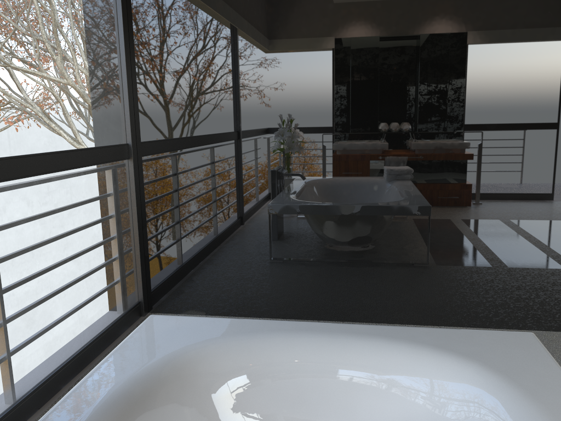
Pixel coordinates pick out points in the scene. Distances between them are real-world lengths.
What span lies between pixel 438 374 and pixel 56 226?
309 cm

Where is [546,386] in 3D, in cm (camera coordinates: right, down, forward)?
(69, 47, 127)

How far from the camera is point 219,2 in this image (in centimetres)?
270

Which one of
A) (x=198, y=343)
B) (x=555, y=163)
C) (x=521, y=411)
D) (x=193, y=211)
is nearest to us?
(x=521, y=411)

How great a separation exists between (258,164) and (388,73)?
88cm

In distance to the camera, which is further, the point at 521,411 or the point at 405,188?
the point at 405,188

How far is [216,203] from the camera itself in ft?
9.56

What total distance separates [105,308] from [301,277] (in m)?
2.08

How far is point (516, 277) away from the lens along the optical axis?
2709mm

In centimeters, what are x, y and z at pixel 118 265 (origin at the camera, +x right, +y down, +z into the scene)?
(-207, 76, 621)

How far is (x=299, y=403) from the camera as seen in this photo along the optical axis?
1.53m

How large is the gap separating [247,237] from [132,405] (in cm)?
169

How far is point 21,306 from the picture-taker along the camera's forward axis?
3.21m

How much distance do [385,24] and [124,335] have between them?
88.8 inches

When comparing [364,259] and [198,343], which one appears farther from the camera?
[364,259]

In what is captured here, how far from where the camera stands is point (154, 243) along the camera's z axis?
3025 mm

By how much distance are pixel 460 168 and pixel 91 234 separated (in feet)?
9.84

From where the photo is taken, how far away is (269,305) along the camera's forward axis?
9.76ft

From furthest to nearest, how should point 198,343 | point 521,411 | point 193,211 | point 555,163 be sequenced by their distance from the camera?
1. point 193,211
2. point 555,163
3. point 198,343
4. point 521,411

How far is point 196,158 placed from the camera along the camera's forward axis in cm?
288

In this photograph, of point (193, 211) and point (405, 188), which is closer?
point (405, 188)

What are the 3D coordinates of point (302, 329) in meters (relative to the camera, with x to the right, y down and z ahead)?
(0.07, 0.42, 1.64)

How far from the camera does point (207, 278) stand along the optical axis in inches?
118
